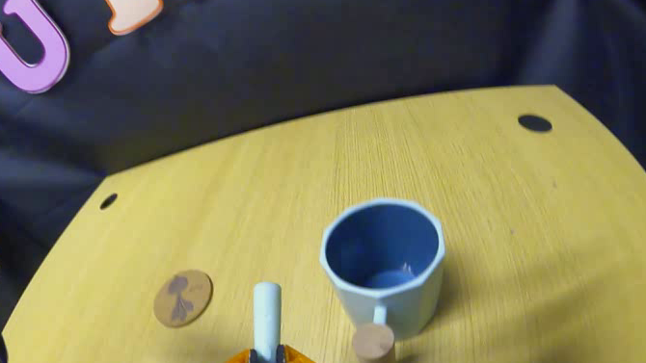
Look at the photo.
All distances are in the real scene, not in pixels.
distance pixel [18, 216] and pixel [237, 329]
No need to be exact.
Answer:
~74 cm
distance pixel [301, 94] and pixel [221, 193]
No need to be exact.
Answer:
~25 cm
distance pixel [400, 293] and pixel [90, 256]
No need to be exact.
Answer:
~54 cm
